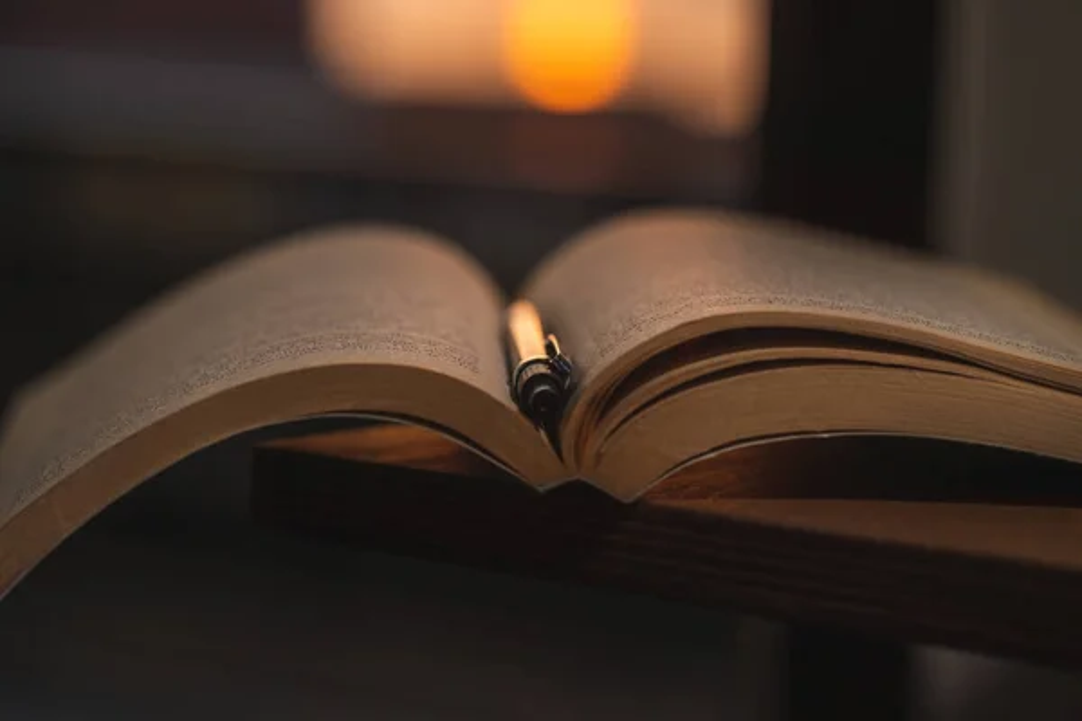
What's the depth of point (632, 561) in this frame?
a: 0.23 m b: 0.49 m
b: 0.49 m
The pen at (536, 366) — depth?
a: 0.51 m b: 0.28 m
a: 0.51 m
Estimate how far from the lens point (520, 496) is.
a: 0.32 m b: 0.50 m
b: 0.50 m
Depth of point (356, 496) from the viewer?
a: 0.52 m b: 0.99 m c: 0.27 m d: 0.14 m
a: 0.52 m
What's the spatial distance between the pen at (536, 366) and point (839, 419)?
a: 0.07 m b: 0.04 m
a: 0.07 m
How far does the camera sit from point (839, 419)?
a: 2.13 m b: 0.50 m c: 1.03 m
b: 0.50 m
